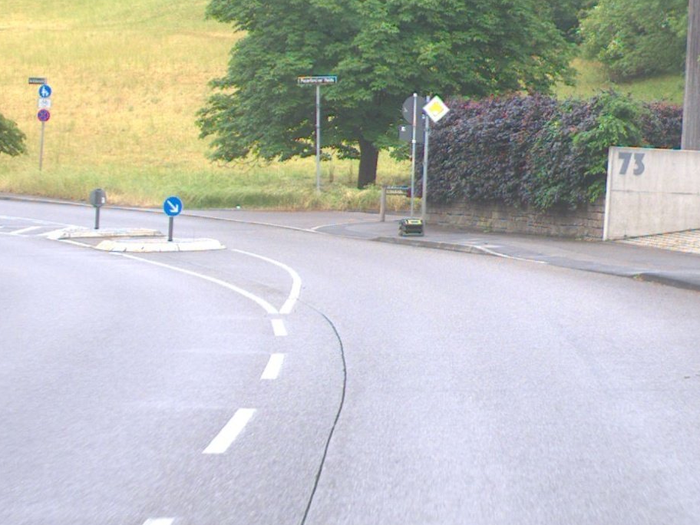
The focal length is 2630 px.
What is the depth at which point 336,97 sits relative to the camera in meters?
77.9

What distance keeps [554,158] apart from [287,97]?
25.8 meters

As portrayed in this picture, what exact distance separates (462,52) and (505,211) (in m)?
19.9

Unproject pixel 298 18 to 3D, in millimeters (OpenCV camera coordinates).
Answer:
(-1575, -7328, 79427)

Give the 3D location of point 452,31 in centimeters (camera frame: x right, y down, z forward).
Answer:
(303, -681, 7768)

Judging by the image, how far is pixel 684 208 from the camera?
5143 cm

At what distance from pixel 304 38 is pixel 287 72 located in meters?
1.33

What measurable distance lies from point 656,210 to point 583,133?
2498mm

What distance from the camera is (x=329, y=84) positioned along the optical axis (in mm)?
78174

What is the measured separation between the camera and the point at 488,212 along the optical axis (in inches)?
2331

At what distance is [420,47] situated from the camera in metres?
77.1

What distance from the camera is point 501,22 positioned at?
78381mm

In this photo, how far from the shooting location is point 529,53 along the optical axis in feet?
262

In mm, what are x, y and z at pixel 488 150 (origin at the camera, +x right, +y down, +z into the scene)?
(3098, -2491, 58699)

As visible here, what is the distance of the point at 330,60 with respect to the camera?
77.0 meters

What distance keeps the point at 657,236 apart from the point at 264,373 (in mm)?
30432

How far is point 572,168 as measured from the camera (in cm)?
5312
